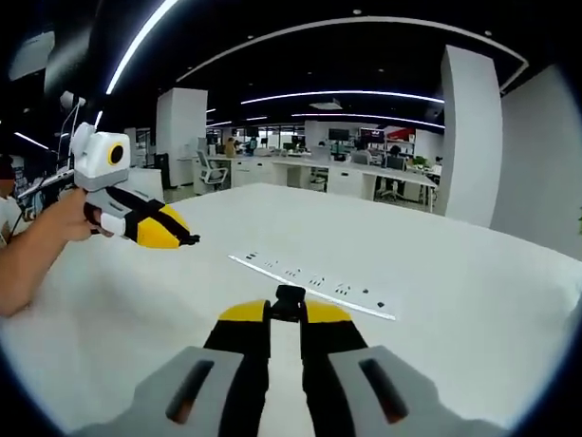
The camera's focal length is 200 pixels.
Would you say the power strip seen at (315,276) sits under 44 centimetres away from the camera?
Yes
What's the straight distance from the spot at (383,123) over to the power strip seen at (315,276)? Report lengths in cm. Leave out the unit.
581.8
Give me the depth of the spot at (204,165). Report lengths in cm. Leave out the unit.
311.7
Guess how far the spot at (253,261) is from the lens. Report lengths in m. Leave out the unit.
0.341
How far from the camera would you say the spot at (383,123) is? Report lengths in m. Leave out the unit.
4.747
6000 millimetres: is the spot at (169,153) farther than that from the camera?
No
